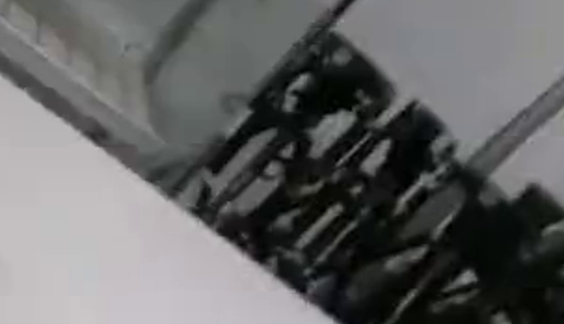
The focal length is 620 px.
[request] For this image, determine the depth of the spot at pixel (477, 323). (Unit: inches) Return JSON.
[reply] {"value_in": 63.5}
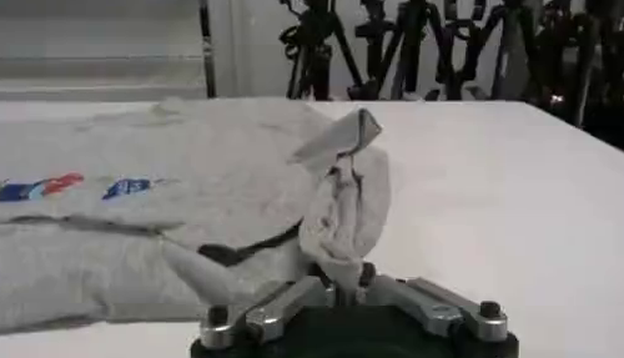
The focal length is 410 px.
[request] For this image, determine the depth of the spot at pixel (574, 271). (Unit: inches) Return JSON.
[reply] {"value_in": 10.1}
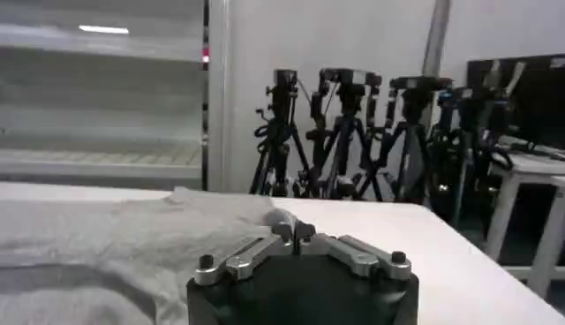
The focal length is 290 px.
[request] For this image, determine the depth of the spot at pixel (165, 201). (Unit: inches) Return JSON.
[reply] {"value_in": 20.8}
